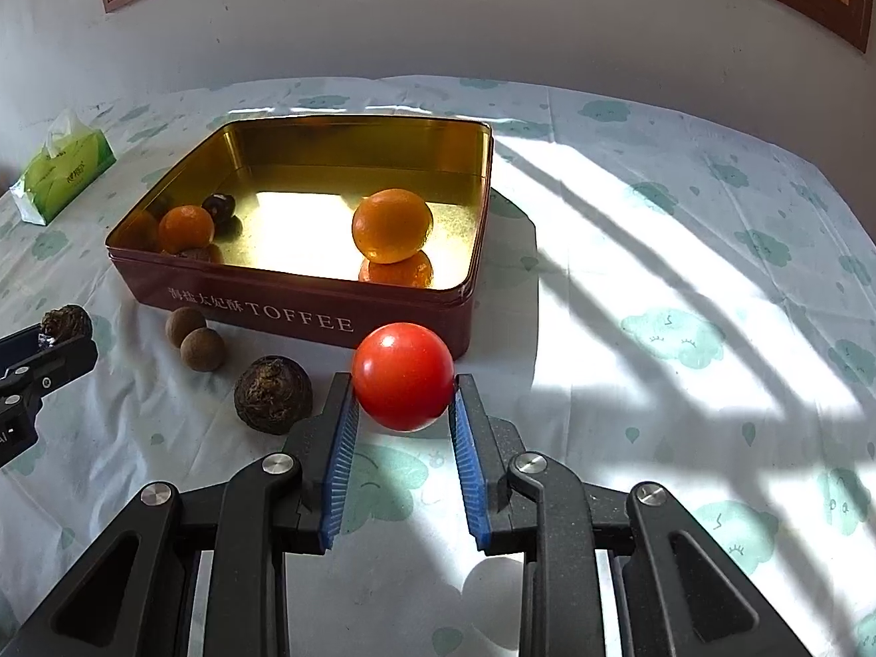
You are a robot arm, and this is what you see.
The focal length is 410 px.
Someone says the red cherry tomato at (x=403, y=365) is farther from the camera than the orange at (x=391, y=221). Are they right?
no
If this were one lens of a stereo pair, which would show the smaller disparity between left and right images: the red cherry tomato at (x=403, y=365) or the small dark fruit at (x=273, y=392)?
the small dark fruit
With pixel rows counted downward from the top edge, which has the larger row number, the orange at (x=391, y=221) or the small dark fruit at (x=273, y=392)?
the small dark fruit
